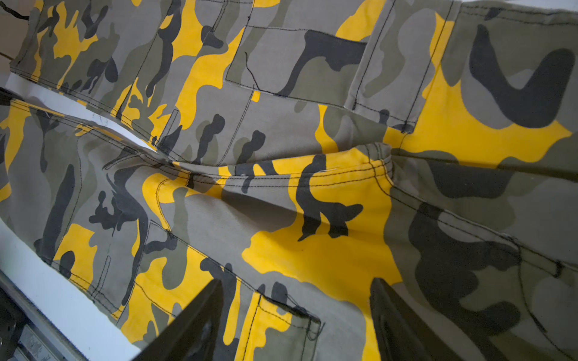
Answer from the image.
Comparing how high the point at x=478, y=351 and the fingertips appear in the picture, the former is lower.
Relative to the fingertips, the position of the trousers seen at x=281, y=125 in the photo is higher.
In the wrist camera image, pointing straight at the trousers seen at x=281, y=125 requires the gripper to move up.
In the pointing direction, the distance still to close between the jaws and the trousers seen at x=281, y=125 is 144 mm.
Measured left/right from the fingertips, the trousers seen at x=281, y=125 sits 10 mm left.
